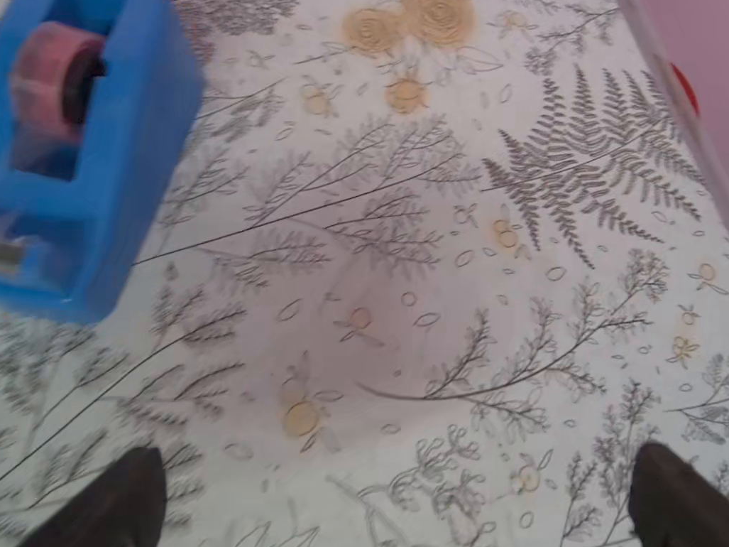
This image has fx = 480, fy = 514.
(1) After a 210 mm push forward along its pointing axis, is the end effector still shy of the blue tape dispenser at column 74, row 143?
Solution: No.
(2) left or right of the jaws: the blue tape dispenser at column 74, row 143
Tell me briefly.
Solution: left
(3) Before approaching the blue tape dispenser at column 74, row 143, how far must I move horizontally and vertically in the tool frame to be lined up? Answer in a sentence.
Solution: Move the gripper 116 mm to the left and 30 mm up.
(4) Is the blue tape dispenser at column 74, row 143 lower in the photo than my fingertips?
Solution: No.
